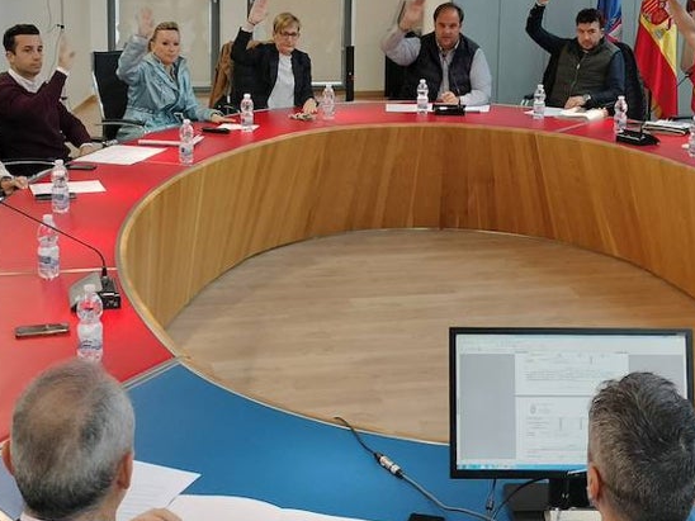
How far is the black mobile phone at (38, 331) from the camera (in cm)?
269.1
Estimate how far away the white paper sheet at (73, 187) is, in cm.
429.3
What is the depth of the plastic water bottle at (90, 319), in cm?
256.6
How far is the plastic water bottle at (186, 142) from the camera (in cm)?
497.7
